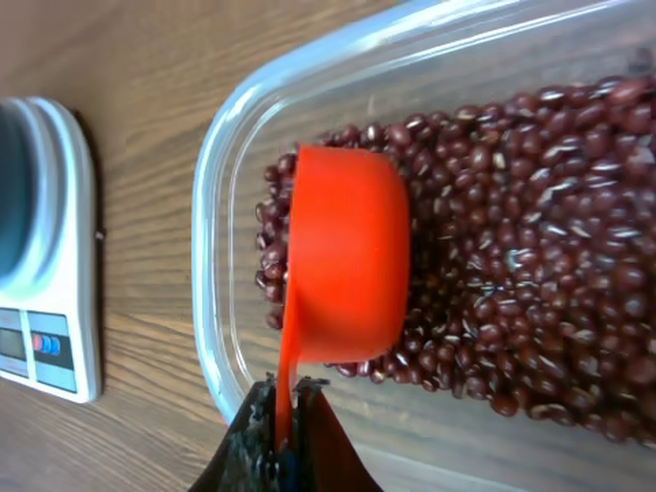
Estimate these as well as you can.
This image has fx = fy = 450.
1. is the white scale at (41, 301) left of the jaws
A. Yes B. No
A.
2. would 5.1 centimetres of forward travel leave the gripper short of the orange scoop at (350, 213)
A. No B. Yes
A.
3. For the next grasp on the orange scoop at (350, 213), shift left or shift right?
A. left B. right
B.
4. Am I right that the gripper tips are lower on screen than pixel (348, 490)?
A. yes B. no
B.
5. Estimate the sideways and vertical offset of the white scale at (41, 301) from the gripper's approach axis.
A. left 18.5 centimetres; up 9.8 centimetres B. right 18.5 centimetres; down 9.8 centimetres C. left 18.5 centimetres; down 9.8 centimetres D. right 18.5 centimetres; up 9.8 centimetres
C.
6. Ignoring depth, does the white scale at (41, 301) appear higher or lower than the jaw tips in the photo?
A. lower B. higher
B.
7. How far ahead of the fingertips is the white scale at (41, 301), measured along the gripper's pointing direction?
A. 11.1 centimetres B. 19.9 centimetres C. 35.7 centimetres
B.
